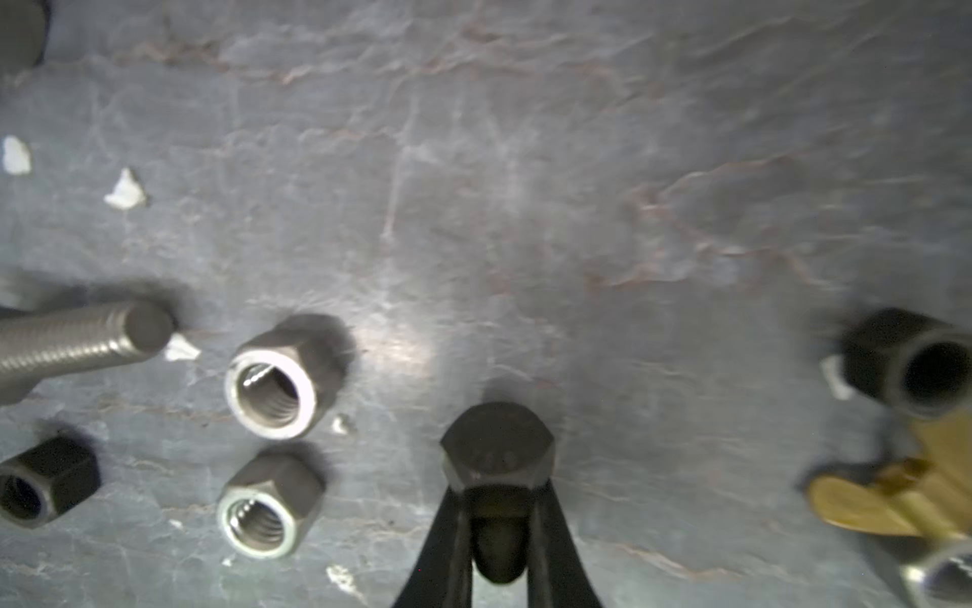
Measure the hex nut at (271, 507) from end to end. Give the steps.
Actual size ≈ 2.5 cm
Edges: (230, 479), (307, 532)
Apparent size = √((307 − 230)² + (532 − 479)²) = 93 px
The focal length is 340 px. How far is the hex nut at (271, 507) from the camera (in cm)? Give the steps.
Distance from the camera = focal length × actual size ÷ apparent size = 340 × 2.5 ÷ 93 = 9.1 cm
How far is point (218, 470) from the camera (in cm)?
10.7
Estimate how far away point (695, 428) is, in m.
0.093
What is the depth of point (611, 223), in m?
0.083
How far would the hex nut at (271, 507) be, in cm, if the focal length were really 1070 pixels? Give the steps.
Distance from the camera = focal length × actual size ÷ apparent size = 1070 × 2.5 ÷ 93 = 28.8 cm
